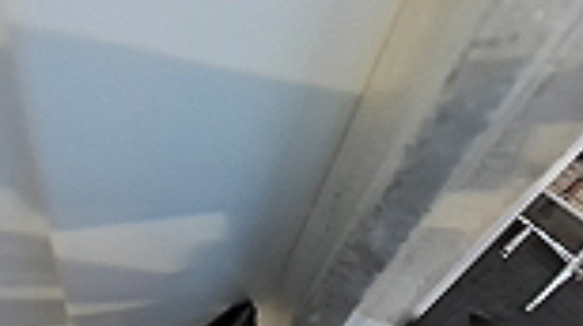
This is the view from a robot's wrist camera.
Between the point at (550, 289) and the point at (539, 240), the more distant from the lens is the point at (539, 240).
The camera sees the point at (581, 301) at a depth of 1.5 m.
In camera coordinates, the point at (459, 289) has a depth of 1.4 m.
